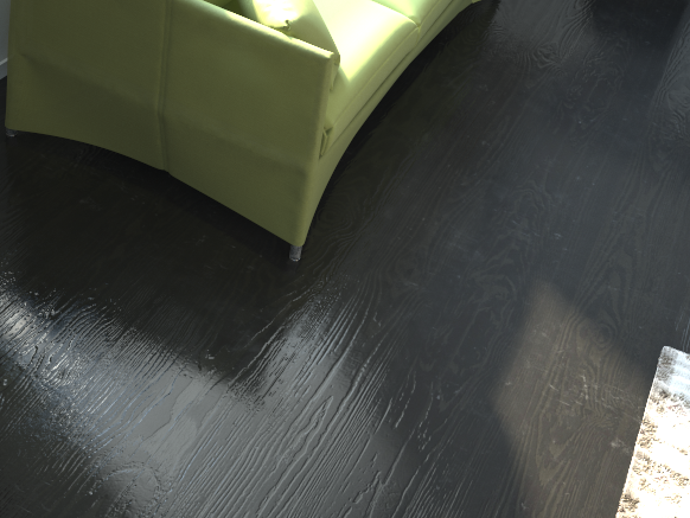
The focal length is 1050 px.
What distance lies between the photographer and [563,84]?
3.82 m

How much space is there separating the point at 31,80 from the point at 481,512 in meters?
1.62

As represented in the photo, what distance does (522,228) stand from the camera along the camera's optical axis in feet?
10.2

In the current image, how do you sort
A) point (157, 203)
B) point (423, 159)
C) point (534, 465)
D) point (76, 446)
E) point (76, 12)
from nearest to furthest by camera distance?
point (76, 446) → point (534, 465) → point (76, 12) → point (157, 203) → point (423, 159)

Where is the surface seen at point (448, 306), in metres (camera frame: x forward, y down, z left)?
(2.79, 0.13, -0.28)

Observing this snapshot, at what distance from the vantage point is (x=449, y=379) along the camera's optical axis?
8.50 feet

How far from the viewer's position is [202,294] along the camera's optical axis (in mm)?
2643

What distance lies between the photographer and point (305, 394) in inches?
97.0

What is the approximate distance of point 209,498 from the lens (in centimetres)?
220

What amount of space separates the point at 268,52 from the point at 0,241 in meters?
0.81

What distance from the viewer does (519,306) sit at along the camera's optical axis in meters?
2.85

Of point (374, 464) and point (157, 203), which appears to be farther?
point (157, 203)

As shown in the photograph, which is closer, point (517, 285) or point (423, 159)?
point (517, 285)

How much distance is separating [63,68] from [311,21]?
2.21 feet

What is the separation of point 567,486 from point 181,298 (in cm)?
103

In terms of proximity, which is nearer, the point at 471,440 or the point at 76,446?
the point at 76,446

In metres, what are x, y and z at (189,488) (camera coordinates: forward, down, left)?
(2.21, 0.48, 0.32)

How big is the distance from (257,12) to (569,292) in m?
1.15

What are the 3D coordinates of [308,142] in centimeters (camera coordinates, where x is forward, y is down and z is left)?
(258, -28, 9)

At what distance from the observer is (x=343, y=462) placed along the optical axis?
2338 mm

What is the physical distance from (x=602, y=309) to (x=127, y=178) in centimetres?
136

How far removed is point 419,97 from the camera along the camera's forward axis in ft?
11.6

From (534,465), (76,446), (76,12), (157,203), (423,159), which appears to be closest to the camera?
(76,446)
